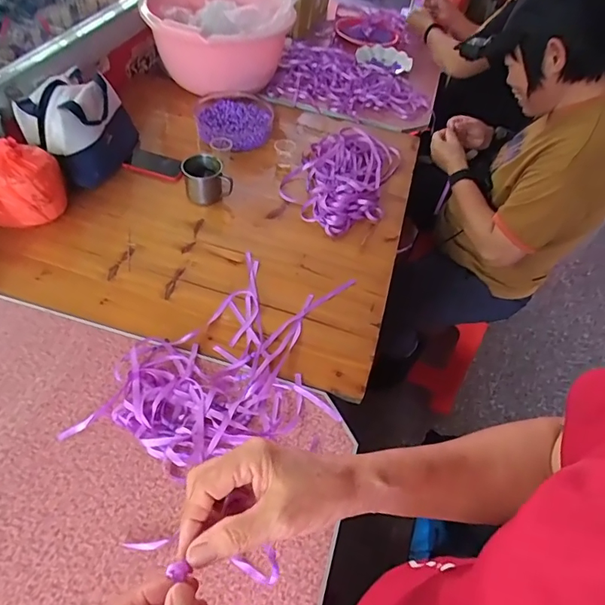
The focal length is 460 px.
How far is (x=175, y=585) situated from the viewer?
28.8cm

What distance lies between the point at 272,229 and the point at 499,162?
51.0 centimetres

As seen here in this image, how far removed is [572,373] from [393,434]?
68.0 centimetres

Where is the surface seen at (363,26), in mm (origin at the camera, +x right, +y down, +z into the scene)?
(218, -991, 1661)

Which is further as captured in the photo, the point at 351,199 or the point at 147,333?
the point at 351,199

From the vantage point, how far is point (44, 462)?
63.4 cm

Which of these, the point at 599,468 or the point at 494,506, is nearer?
the point at 599,468

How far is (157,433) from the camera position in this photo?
0.67 metres

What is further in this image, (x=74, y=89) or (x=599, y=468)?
(x=74, y=89)

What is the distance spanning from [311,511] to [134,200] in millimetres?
849

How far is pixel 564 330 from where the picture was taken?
1.70 metres

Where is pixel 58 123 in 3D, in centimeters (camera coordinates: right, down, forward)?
(-46.7, -34.2, 88.4)

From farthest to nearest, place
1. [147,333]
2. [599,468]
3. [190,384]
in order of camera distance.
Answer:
1. [147,333]
2. [190,384]
3. [599,468]

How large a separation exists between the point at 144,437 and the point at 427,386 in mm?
996

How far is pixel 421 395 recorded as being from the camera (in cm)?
145.5

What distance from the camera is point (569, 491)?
233mm

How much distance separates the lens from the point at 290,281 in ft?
2.87

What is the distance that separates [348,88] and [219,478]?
1.27m

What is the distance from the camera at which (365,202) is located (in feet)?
3.26

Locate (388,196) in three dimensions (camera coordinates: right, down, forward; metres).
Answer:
(0.196, -0.242, 1.051)

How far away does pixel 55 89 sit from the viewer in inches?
36.53

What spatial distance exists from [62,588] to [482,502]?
50.1 cm

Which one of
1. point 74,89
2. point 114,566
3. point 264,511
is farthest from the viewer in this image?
point 74,89
